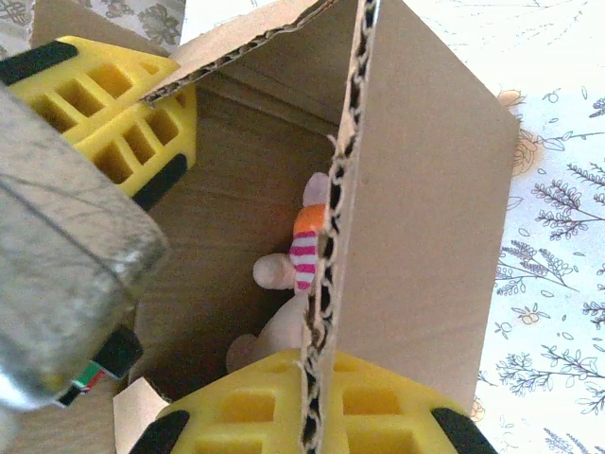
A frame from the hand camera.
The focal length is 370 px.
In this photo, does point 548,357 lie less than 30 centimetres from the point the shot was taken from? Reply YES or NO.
YES

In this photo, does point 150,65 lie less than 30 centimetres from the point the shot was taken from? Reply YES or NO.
YES

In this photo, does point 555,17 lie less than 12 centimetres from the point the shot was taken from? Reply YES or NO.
NO

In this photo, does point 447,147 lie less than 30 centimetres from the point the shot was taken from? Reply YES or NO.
YES

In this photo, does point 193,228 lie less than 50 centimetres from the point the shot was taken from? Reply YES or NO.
YES

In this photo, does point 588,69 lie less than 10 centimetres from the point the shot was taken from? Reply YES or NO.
NO

